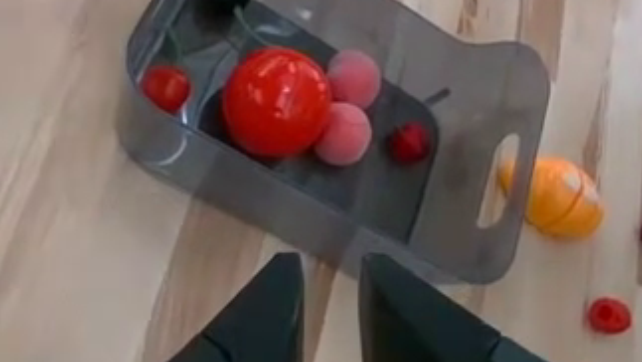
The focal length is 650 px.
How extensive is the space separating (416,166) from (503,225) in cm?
8.7

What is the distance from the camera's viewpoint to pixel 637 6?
542 millimetres

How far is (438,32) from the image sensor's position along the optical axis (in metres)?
0.357

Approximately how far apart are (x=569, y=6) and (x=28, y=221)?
16.44 inches

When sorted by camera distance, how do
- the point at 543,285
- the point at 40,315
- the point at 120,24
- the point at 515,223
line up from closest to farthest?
the point at 40,315 → the point at 515,223 → the point at 120,24 → the point at 543,285

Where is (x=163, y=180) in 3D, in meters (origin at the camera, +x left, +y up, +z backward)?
(0.079, 0.001, -0.320)

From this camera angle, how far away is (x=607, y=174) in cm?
47.1

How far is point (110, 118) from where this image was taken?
1.043ft

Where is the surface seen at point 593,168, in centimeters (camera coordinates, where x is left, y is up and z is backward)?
(-19.1, 0.9, -46.6)

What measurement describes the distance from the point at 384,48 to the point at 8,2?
0.670 ft

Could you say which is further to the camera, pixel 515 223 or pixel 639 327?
pixel 639 327

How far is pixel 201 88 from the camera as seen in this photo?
34.2 centimetres

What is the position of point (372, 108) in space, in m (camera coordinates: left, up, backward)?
(-0.030, 0.043, -0.388)

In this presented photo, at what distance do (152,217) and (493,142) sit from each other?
0.189 m

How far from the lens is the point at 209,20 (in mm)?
354

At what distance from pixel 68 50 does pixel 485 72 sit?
225mm

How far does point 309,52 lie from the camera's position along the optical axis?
1.238 ft

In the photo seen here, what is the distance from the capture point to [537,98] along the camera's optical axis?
345 millimetres

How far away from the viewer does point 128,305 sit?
298mm

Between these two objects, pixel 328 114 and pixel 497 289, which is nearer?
pixel 328 114

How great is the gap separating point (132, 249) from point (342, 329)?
0.119 m

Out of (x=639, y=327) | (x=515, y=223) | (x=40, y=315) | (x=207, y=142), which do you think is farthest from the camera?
(x=639, y=327)
